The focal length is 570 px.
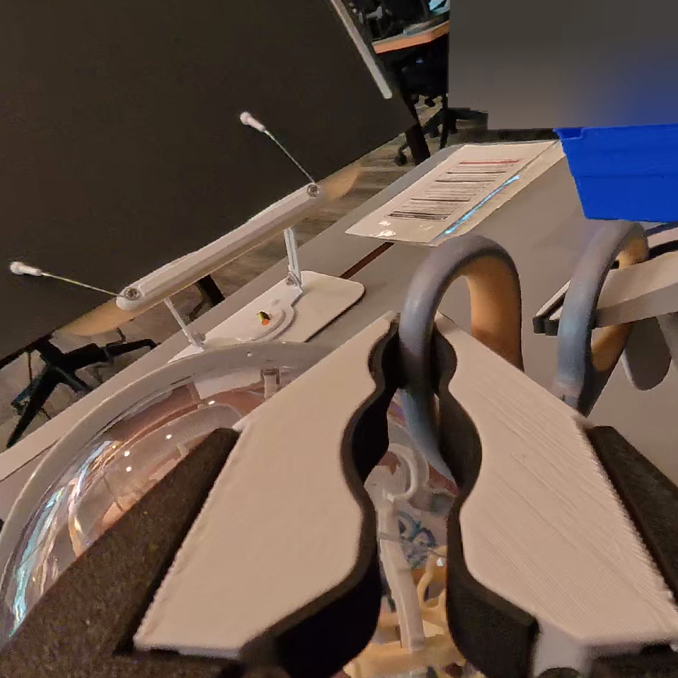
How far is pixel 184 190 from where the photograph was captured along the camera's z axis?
1.802 ft

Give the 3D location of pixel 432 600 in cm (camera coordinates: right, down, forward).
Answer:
(2.8, 7.5, 15.7)

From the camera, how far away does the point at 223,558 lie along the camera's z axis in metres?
0.074

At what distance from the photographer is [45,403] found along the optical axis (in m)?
2.588

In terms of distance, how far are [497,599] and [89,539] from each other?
0.459 ft

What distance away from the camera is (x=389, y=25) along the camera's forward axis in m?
2.520

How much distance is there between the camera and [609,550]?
69mm

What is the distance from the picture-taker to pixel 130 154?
54.1 centimetres

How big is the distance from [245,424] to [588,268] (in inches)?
5.01

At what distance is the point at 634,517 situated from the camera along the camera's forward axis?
0.239ft

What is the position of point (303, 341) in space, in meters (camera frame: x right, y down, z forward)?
(-0.033, 0.004, 0.628)

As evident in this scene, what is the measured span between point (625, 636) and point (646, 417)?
343mm

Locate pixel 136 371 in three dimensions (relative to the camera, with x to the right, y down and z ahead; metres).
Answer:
(-0.245, 0.043, 0.749)

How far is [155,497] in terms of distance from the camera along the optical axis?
3.32 inches

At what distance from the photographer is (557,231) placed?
60.2cm
